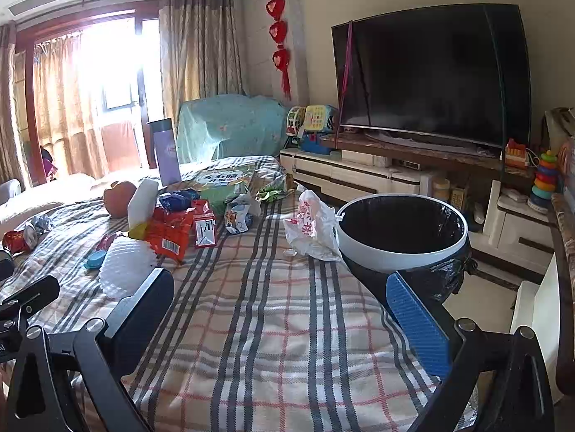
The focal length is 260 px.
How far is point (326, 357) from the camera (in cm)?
17.6
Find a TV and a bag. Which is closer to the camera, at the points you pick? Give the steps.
TV: at (435, 74), depth ≈ 99.0 cm
Bag: at (312, 227), depth ≈ 29.5 cm
Compare the depths: 29.5 < 99.0
Closer: bag
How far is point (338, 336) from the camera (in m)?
0.194
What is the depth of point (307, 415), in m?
0.130
